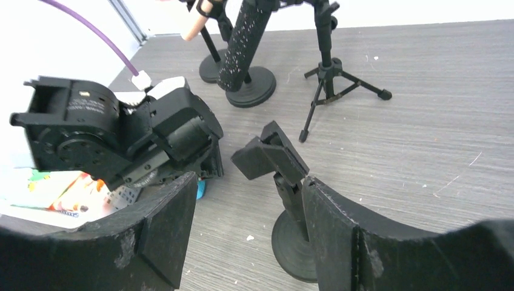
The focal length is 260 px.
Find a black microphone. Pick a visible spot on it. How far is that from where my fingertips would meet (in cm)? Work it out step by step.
Where the fingertips would meet: pixel (248, 180), depth ≈ 14.9 cm
Black microphone: pixel (254, 15), depth ≈ 31.3 cm
Ahead = object depth - fingertip depth = 31.3 - 14.9 = 16.4 cm
Right of the fingertips ≈ 0.4 cm
Down from the fingertips ≈ -17.8 cm
Straight-line distance = √(ahead² + right² + down²) = √(16.4² + 0.4² + (-17.8)²) = 24.2 cm
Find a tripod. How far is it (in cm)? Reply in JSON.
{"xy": [329, 70], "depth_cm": 41.2}
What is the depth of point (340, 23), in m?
0.614
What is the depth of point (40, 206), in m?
0.478
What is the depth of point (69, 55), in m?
0.733
